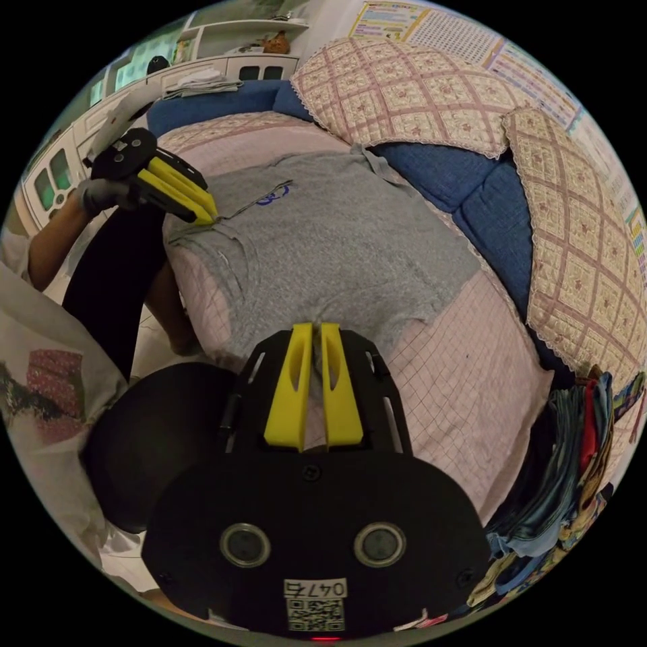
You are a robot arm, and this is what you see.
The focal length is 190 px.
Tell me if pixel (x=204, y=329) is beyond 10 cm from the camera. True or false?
True
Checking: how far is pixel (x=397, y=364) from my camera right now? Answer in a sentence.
Pixel (x=397, y=364) appears at a camera distance of 25.3 cm.
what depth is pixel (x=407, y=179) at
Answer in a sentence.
The distance from the camera to pixel (x=407, y=179) comes out to 48.2 cm.
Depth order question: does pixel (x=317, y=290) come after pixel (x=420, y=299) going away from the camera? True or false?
False
